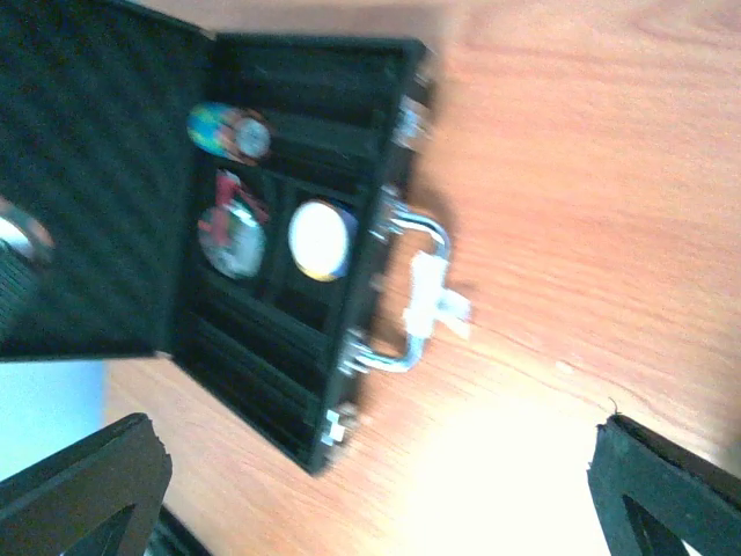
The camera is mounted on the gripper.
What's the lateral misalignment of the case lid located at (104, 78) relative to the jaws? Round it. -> left by 23 centimeters
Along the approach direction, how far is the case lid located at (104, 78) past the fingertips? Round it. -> 33 centimeters
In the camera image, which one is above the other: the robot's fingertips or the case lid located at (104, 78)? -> the case lid located at (104, 78)
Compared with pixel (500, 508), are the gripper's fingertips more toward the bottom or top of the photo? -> top
